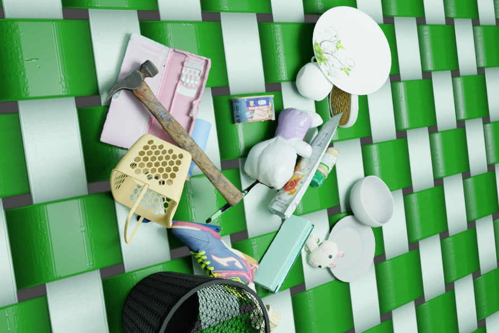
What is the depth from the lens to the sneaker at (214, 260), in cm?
105.7
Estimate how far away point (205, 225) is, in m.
1.06
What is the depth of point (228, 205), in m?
1.15
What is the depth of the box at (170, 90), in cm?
103.4
